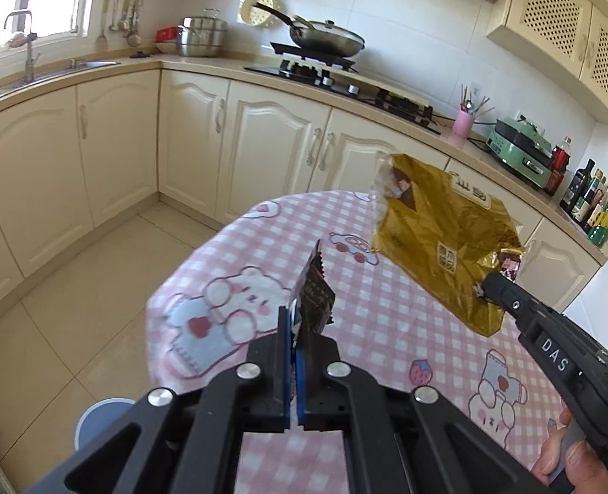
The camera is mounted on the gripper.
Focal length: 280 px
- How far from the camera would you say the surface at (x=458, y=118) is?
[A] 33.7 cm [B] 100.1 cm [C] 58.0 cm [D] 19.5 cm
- [B] 100.1 cm
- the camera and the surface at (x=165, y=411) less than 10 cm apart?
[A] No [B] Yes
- [B] Yes
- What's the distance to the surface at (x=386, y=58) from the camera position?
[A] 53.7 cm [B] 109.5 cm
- [B] 109.5 cm
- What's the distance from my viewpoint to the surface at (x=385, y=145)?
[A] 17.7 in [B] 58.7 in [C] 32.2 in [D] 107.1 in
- [C] 32.2 in
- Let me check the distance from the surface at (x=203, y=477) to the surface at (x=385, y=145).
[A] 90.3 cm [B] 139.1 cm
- [A] 90.3 cm
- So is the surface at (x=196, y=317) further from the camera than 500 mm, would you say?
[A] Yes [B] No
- [B] No
